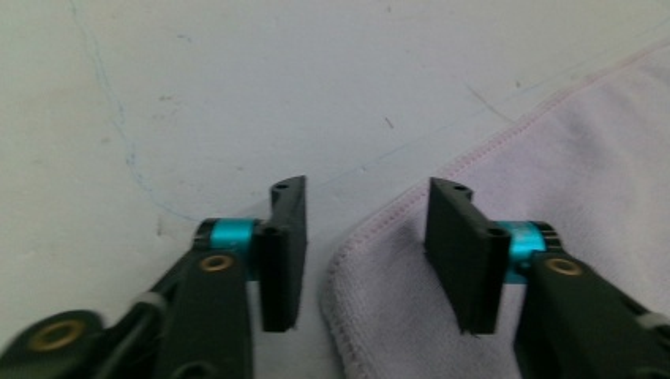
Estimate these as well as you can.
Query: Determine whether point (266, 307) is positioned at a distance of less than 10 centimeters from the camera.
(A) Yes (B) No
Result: A
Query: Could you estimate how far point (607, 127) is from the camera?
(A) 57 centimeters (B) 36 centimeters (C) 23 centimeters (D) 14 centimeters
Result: D
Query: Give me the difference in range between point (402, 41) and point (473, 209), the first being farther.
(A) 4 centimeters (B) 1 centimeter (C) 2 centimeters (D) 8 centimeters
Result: D
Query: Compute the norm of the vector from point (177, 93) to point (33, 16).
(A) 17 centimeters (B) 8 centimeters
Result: B
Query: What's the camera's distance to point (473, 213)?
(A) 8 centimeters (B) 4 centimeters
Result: A
